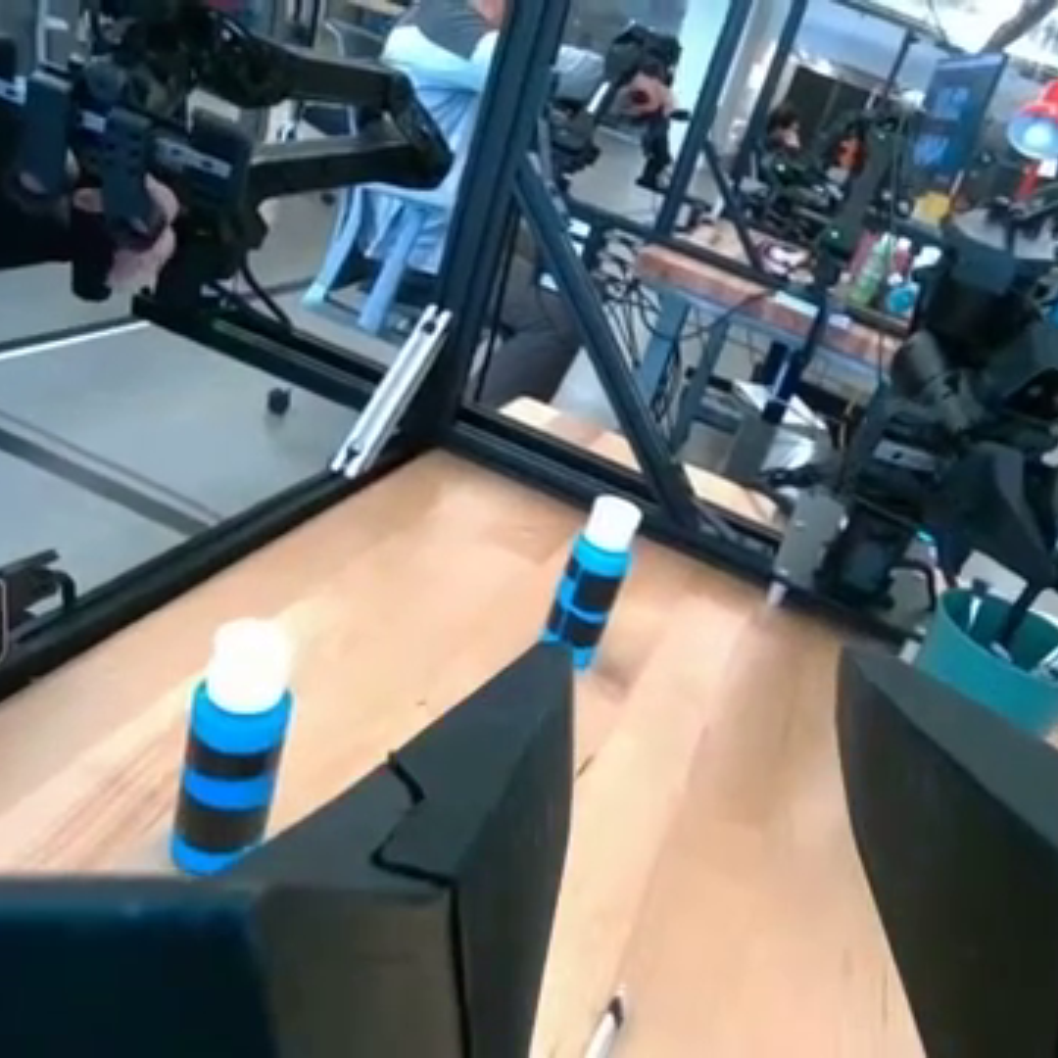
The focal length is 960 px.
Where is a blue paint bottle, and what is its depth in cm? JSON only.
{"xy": [242, 700], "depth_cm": 32.9}
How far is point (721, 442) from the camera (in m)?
3.368
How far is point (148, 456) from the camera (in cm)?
225.2
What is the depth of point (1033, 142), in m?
1.819
